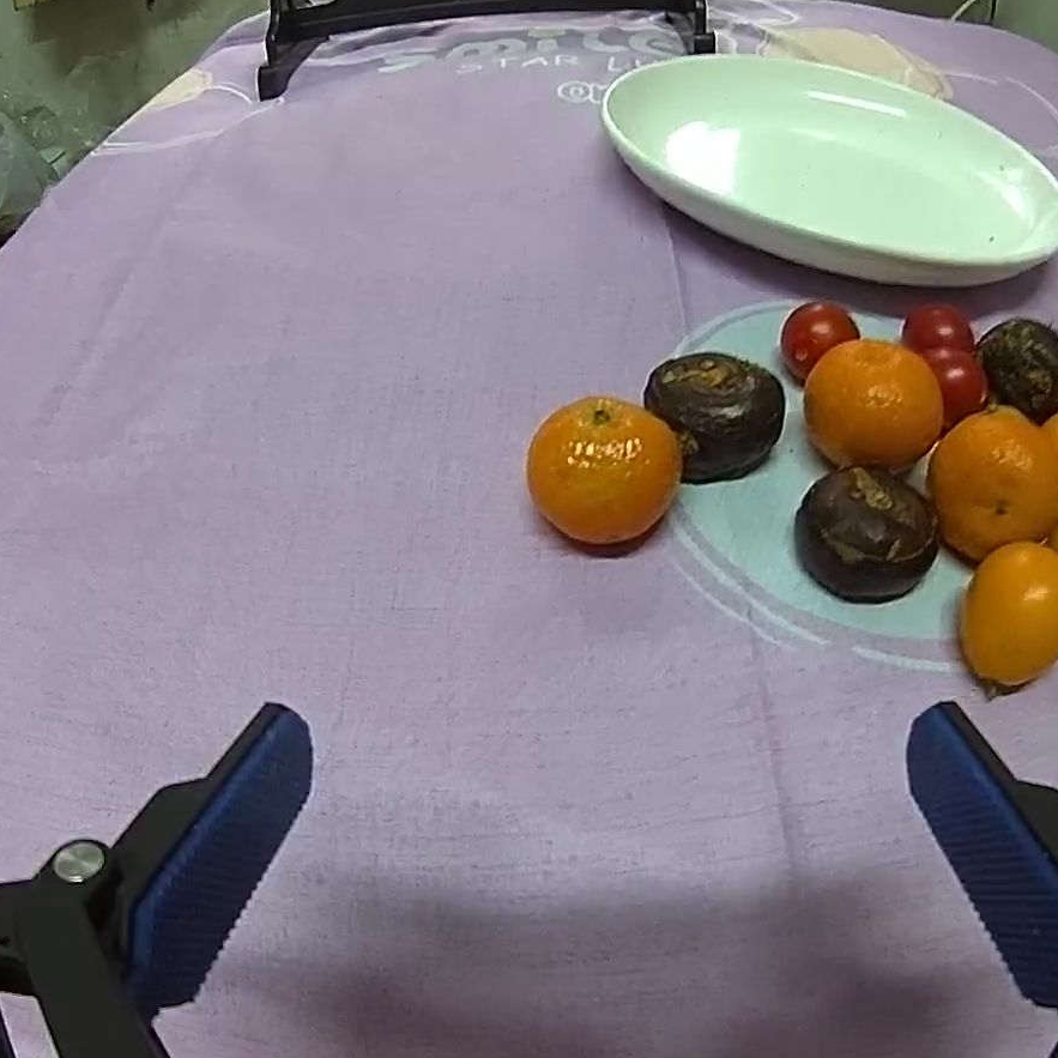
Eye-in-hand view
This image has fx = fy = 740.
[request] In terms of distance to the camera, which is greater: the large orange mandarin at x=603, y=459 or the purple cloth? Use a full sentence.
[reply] When the large orange mandarin at x=603, y=459 and the purple cloth are compared by camera distance, the farther is the large orange mandarin.
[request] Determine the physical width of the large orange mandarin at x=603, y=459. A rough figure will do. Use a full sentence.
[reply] The large orange mandarin at x=603, y=459 has a width of 41 mm.
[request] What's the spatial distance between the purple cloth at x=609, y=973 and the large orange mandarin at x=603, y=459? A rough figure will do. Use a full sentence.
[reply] Measured point to point, the purple cloth at x=609, y=973 and the large orange mandarin at x=603, y=459 are 128 mm apart.
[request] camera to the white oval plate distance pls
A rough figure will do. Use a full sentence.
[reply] The white oval plate has a depth from the camera of 361 mm.
